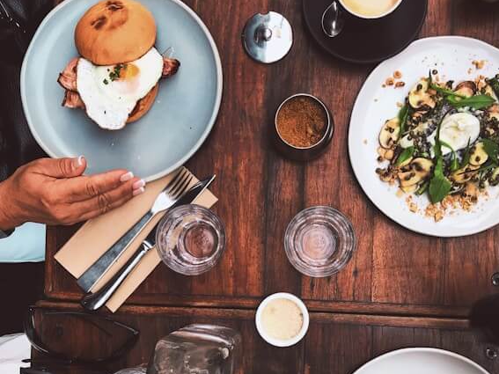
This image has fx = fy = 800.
Query: For a 6 cm opening, is the brown paper napkin at 111,234 narrow enough?
Result: No
Query: Figure out the length of the brown paper napkin at 111,234.
Result: 19.7 cm
Query: What depth would a depth sensor at the camera report for the metal knife at 131,263?
Result: 100.0 cm
Query: Could you tell me how far apart the metal knife at 131,263 and the black plate at 358,29 really are?
Result: 40.1 cm
